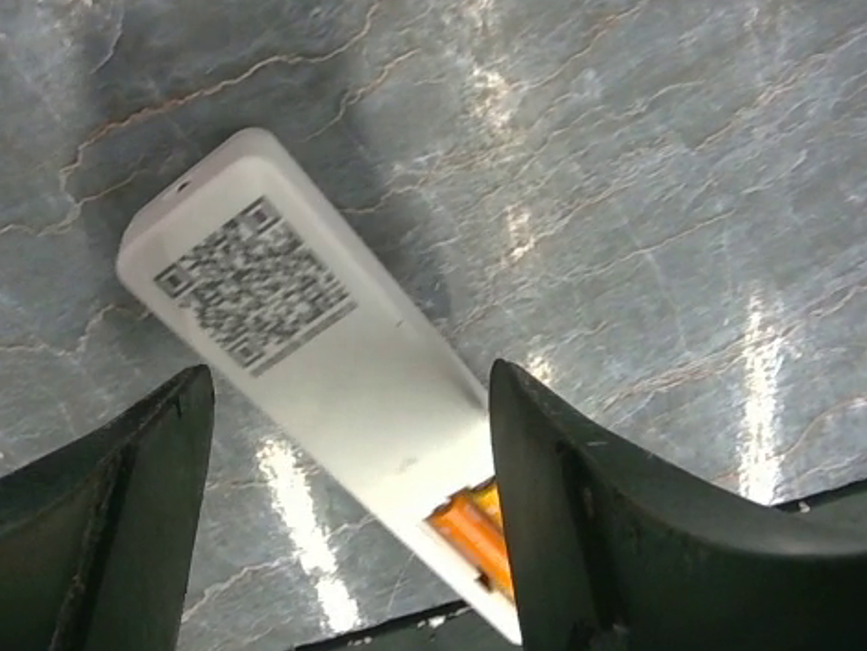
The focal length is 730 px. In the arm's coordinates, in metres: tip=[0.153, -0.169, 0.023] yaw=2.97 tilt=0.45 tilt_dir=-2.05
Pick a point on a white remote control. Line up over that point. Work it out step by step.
White remote control: pixel (313, 335)
Spot straight below the gripper: (347, 386)
Offset right in the image ≈ -0.007 m
Offset up in the image ≈ 0.015 m
Image right, in the arm's axes = (cos(yaw), sin(yaw)) = (cos(2.97), sin(2.97)) = (-0.985, 0.171)
Image up, in the arm's axes = (-sin(yaw), cos(yaw)) = (-0.171, -0.985)
Move = offset right × image right + offset up × image up = -0.007 × (-0.985, 0.171) + 0.015 × (-0.171, -0.985) = (0.004, -0.016) m
New position = tip + move = (0.153, -0.169) + (0.004, -0.016) = (0.157, -0.185) m
Distance to move = √(0.004² + (-0.016)²) = 0.016 m
Lined up before moving (within 0.02 m)? 0.016 < 0.02, so yes
